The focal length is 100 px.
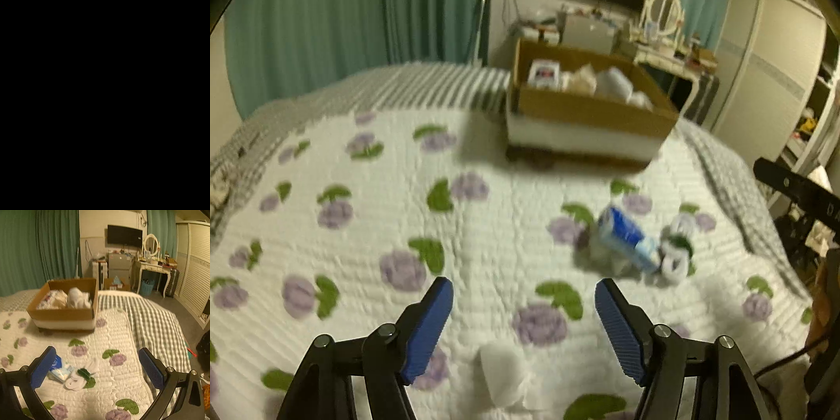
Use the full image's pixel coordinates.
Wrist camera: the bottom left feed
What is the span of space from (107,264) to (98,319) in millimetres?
1523

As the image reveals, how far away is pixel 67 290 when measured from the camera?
1.334ft

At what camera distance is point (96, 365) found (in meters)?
0.246

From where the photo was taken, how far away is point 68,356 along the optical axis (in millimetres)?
265

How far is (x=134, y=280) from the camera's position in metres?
2.060

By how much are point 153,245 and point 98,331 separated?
230.0 centimetres

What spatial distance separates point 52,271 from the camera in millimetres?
1885

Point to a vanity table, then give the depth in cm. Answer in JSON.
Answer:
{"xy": [151, 265], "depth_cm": 158.3}

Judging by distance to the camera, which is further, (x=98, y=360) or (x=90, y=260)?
(x=90, y=260)

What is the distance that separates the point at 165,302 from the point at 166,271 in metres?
0.652

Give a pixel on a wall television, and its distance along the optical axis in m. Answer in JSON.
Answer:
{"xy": [124, 235], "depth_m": 1.500}

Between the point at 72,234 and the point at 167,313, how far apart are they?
2198 millimetres

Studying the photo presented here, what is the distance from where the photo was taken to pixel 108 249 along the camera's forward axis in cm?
171.9

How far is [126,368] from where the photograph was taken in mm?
233

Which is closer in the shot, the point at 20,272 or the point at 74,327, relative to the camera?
the point at 74,327

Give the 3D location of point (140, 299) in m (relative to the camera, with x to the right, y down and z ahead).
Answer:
(0.173, -0.076, 0.462)

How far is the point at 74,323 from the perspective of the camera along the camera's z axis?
289 mm

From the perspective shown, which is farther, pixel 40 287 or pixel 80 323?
pixel 40 287

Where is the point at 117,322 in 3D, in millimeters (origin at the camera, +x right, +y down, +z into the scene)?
(45, 28, 353)
